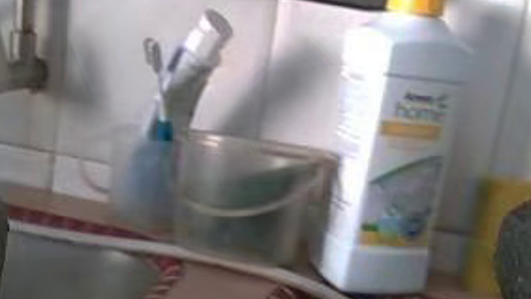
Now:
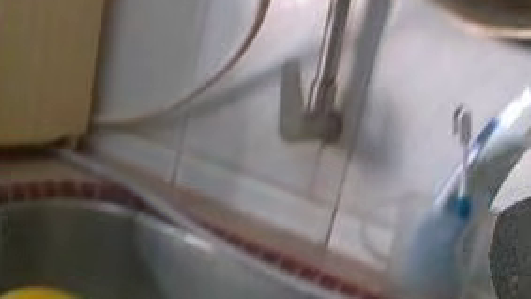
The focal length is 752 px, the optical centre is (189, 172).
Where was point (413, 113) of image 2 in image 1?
[111, 52]
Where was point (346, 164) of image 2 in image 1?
[56, 108]
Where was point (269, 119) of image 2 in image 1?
out of view
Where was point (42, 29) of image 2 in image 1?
out of view
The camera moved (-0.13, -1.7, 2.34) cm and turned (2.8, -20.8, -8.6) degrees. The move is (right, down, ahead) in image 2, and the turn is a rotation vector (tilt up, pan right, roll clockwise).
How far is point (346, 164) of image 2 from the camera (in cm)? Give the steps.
Match in image 1: (56, 108)
Lens distortion: small
Corrected for the turn = (56, 108) rotated by (-2.8, 20.8, 8.6) degrees = (339, 146)
Disparity in y = 146 - 164 = -18 px
Pixels from centre = 146 - 172 = -26 px
Depth = (focal length · move down - pixels from centre · move ahead) / disparity = (752 · (-1.7) - (-26) · 2.34) / (-18) = (-1278.4 - (-60.84)) / (-18) = -1217.56 / (-18) = 67.6 cm
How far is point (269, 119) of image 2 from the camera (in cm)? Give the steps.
Match in image 1: out of view, so can't triangulate
Estimated depth ≈ 73.3 cm
